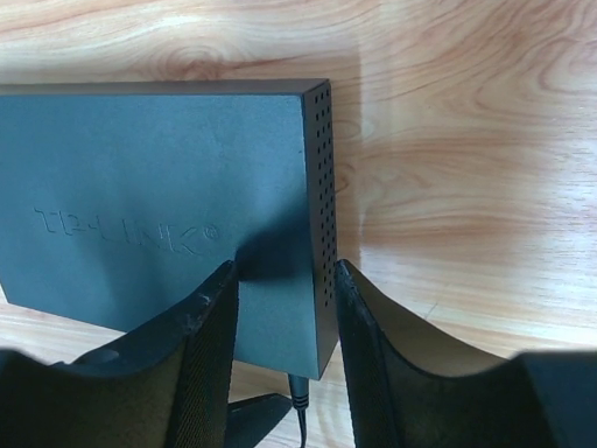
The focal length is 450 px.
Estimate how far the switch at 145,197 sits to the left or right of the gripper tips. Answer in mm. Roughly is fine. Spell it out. left: forty-eight millimetres
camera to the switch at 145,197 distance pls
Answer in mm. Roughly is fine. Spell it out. one hundred fifty-three millimetres
